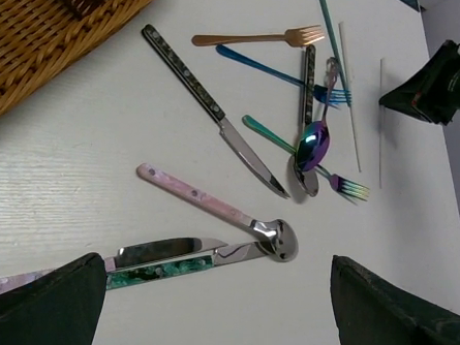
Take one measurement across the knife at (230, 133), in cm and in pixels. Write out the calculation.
Actual span ≈ 22.2 cm
Opposite edges: (146, 26), (278, 194)
Span in the image = √((278 - 146)² + (194 - 26)²) = 214 px
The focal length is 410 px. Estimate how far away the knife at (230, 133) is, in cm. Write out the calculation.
Depth = focal length · actual span / span in the image = 410 · 22.2 / 214 = 42.5 cm
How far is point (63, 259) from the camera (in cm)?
31.3
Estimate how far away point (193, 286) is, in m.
0.38
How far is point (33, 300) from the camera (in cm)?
9.8
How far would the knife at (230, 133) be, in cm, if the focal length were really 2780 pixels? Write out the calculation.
Depth = focal length · actual span / span in the image = 2780 · 22.2 / 214 = 288.4 cm
